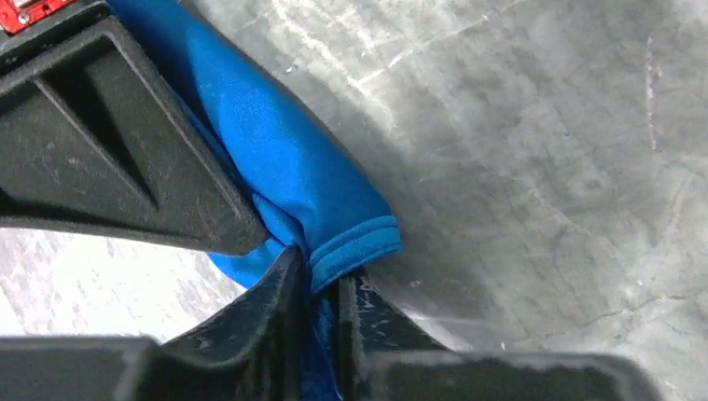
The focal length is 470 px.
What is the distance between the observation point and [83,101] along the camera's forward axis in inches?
4.87

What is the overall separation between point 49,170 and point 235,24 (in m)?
0.072

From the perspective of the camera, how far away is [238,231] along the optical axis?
150 millimetres

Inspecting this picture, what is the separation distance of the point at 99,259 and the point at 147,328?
5.5 cm

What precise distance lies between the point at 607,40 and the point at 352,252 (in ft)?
0.244

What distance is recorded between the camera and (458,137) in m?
0.117

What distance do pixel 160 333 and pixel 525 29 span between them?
9.82 inches

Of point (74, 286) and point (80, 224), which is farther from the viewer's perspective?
point (74, 286)

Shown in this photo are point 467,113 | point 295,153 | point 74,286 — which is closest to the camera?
point 467,113

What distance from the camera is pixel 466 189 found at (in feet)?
0.394

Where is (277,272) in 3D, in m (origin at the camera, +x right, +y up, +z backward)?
(-0.018, -0.017, -0.111)

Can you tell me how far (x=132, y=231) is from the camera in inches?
5.45

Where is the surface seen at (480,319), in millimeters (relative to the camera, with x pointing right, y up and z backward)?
(35, -33, -130)

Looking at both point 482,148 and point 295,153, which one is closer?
point 482,148

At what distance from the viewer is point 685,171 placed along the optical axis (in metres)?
0.090

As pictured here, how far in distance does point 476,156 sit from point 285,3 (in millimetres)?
73

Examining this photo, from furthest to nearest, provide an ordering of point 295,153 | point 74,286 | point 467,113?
point 74,286 → point 295,153 → point 467,113

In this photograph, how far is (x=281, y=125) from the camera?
0.137 metres

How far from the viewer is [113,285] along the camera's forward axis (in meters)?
0.287

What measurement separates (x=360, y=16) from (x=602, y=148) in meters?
0.068

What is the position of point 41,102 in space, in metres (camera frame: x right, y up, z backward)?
(-0.084, 0.026, -0.122)

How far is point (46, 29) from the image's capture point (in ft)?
0.336

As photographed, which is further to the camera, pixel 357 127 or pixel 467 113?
pixel 357 127
